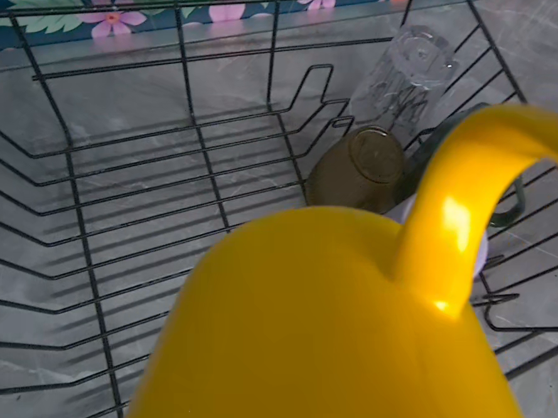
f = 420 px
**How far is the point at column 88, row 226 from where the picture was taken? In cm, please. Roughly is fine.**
38 centimetres

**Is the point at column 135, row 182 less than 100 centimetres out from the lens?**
yes

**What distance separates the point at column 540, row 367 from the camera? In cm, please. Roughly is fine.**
39 centimetres

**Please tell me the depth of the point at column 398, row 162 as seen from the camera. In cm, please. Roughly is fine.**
32 centimetres

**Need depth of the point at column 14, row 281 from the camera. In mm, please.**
360 millimetres

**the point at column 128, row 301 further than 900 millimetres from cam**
no

